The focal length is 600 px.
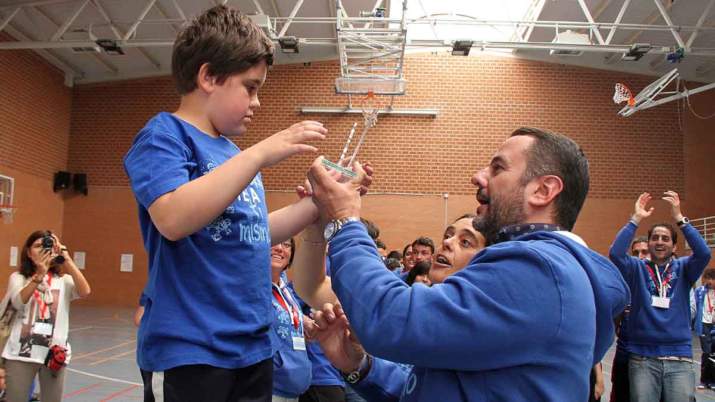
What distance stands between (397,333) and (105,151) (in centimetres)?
1809

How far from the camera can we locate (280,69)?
17.2 m

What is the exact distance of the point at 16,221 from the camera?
595 inches

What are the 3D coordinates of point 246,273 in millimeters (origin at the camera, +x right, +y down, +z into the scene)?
(-309, 203, 1685)

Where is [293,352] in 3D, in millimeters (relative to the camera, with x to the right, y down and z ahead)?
(-360, 851, 3387)

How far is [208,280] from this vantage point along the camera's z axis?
1.61 metres

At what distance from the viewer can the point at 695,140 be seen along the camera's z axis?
16.8 metres

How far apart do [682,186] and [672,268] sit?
1296cm

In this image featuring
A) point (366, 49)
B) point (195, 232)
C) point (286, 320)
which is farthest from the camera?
point (366, 49)

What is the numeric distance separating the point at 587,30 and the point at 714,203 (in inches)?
247

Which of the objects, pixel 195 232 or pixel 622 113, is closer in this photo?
pixel 195 232

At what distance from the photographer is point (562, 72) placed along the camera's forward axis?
16.9m

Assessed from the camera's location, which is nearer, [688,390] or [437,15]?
[688,390]

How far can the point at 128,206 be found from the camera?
17.6m

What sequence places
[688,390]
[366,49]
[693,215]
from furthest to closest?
[693,215]
[366,49]
[688,390]

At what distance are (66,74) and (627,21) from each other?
50.0ft

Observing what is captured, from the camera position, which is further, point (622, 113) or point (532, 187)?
point (622, 113)

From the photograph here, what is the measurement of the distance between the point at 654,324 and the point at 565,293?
4.46 m

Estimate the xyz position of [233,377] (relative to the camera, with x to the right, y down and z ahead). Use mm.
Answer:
(-335, 478, 1627)

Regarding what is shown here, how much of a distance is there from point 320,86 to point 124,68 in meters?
5.73

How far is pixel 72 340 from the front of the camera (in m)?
10.6

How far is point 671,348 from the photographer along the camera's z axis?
17.1 ft

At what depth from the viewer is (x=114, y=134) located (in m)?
17.7
